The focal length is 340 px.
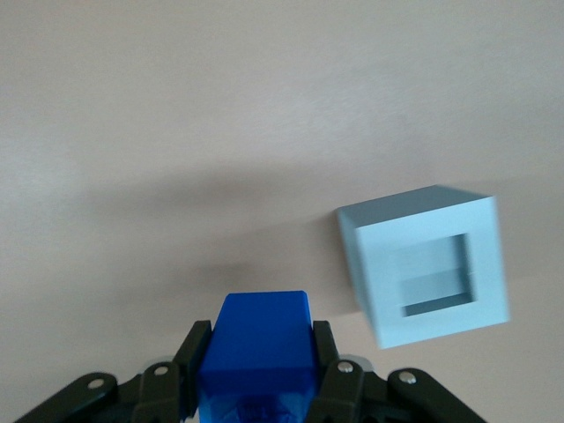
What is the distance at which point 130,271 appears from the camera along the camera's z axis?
0.303m

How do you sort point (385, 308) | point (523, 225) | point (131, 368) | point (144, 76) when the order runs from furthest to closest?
1. point (131, 368)
2. point (523, 225)
3. point (144, 76)
4. point (385, 308)

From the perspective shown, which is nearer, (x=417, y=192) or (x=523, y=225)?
(x=417, y=192)

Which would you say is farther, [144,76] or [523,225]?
[523,225]

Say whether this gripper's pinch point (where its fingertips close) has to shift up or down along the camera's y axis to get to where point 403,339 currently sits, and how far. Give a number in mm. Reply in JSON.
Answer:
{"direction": "down", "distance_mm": 36}

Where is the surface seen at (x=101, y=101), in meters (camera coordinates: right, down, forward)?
(-0.150, -0.090, 0.275)

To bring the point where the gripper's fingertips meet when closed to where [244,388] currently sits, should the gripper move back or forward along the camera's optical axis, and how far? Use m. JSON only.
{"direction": "back", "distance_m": 0.040}

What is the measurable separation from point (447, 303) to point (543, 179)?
0.157 meters

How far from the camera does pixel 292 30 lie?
0.877 ft

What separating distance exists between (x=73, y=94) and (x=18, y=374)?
0.875 ft

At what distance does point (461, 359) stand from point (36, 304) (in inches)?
15.80

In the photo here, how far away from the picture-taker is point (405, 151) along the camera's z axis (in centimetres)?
28.6

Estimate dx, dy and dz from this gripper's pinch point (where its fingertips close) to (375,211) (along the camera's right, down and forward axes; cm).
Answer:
(7.6, -5.3, 9.6)

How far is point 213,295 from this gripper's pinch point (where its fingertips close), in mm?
165

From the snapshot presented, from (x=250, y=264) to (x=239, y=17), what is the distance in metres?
0.204

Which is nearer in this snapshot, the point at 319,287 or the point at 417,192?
the point at 417,192

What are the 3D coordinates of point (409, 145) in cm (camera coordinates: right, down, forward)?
(10.4, -5.6, 28.6)

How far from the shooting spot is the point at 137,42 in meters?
0.267

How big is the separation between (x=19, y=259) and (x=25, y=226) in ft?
0.104

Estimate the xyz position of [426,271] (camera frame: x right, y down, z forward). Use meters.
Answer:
(0.097, 0.041, 0.234)

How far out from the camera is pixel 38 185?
0.287 m

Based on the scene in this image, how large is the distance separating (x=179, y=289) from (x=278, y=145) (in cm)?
15.6

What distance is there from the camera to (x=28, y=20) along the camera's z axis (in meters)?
0.263

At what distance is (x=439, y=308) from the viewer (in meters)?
0.231

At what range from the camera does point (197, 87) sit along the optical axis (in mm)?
274

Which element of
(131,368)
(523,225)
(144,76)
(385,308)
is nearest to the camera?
(385,308)

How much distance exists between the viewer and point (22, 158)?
282 millimetres
